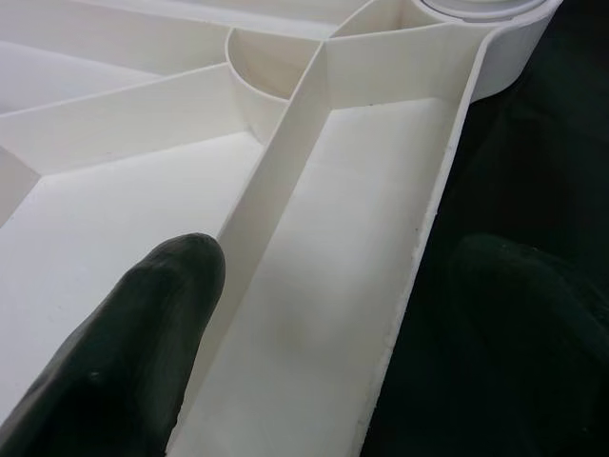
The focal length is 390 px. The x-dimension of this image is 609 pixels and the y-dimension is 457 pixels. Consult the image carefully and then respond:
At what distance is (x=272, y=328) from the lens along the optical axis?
0.17 meters

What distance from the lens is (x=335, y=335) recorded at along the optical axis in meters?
0.17

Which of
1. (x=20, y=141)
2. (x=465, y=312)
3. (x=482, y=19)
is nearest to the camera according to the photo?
(x=465, y=312)

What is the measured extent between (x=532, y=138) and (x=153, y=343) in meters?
0.19

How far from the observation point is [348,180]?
0.19 metres

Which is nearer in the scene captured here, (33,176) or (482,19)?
(482,19)

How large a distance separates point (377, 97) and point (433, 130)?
0.116 feet

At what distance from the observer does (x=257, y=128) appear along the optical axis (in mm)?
205

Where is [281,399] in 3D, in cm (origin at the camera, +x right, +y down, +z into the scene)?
(-1.1, 6.1, 14.0)

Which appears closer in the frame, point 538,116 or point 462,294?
point 462,294

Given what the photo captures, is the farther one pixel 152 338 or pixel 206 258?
pixel 206 258

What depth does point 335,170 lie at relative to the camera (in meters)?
0.20

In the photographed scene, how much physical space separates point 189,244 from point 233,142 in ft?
0.45

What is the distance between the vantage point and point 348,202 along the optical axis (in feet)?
0.62

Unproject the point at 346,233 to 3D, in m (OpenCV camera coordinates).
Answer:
(0.018, 0.001, 0.187)

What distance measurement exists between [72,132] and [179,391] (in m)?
0.23

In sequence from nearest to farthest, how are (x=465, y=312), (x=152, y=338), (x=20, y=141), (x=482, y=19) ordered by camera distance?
(x=152, y=338), (x=465, y=312), (x=482, y=19), (x=20, y=141)

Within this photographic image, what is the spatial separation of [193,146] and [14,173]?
10.1 cm

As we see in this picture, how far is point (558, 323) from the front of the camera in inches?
2.59

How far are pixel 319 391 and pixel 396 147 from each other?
12.0 centimetres

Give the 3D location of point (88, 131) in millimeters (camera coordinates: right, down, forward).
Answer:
(-137, -61, 235)

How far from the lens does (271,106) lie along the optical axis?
0.20 meters

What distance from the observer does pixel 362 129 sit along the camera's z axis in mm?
200
